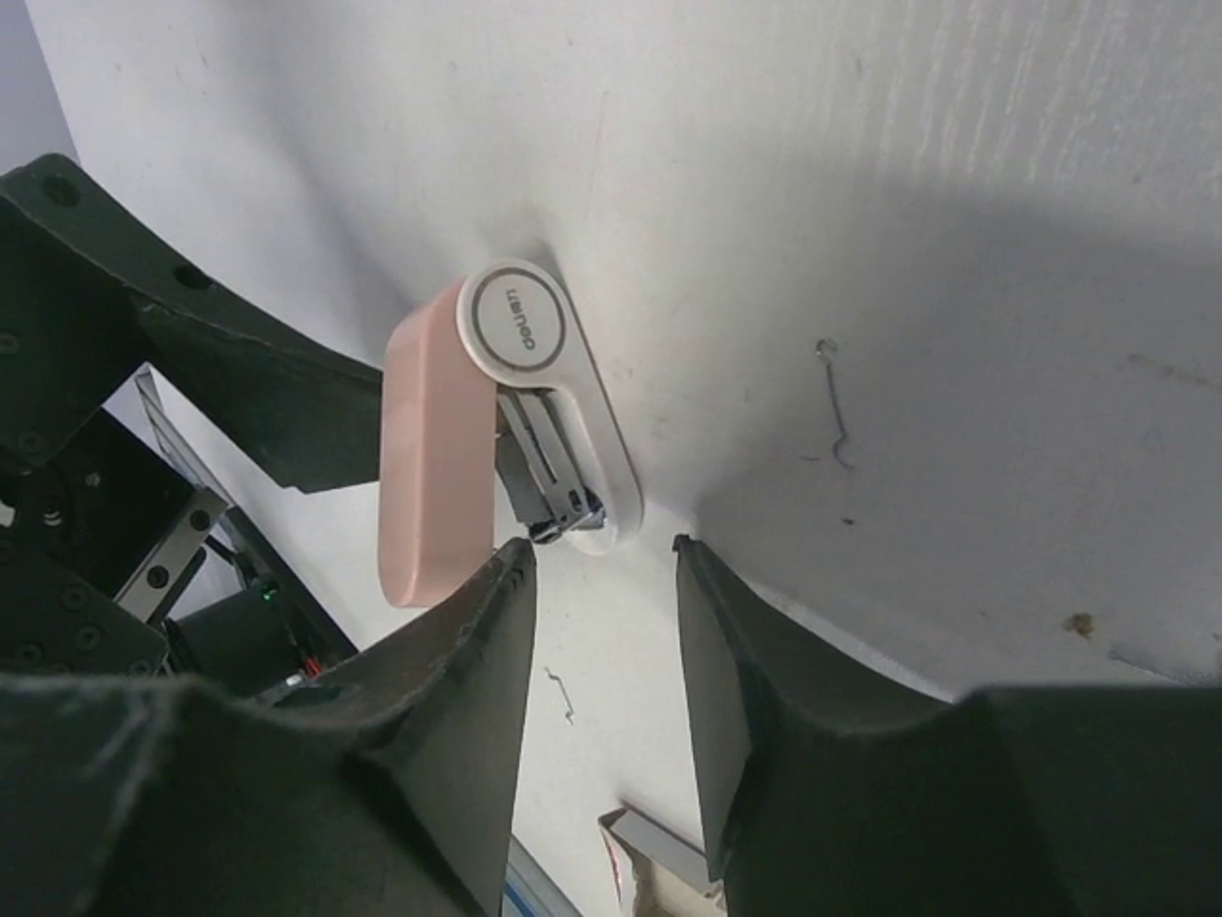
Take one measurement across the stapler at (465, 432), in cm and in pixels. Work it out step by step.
Physical span ≈ 4.7 cm
Edge pixels: (380, 458), (604, 390)
Span in pixels = √((604 - 380)² + (458 - 390)²) = 234 px
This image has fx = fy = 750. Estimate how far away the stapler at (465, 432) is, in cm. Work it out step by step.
Distance = focal length · physical span / span in pixels = 750 · 4.7 / 234 = 15.1 cm
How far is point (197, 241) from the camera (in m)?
0.344
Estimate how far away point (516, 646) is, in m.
0.117
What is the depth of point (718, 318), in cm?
12.7
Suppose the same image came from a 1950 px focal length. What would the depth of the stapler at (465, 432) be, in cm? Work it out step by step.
Distance = focal length · physical span / span in pixels = 1950 · 4.7 / 234 = 39.2 cm
